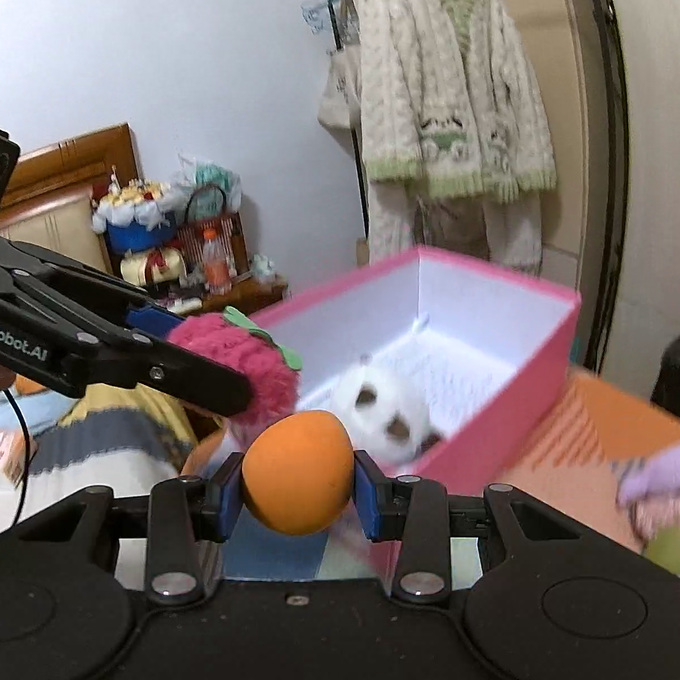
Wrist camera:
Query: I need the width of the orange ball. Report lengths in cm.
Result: 3 cm
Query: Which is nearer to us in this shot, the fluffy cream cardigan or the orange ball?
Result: the orange ball
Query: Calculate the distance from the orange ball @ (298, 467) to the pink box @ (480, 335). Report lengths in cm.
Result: 38 cm
